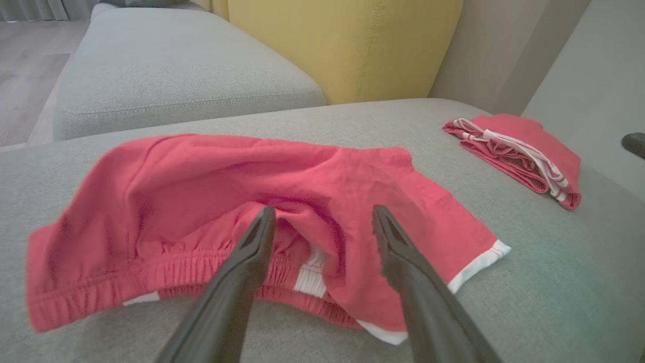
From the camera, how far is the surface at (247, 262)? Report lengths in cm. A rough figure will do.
It's about 8 cm away.
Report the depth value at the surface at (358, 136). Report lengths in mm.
Estimated at 339 mm.
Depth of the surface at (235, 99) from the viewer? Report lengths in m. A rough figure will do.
Roughly 0.51 m from the viewpoint.
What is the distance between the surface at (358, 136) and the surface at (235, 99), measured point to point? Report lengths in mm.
The distance is about 313 mm.
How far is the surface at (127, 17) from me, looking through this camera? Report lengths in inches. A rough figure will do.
About 34 in from the camera.
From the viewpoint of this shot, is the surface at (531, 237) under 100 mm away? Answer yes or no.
no
